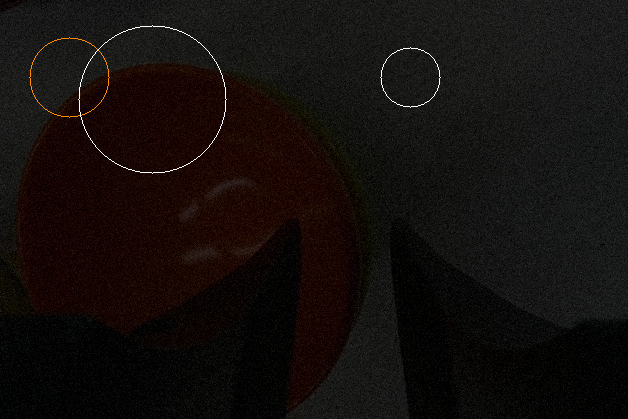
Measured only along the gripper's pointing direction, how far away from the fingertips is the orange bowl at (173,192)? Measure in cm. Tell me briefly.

3.1 cm forward.

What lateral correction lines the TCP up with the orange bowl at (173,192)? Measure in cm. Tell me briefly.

From here, 6.5 cm to the left.

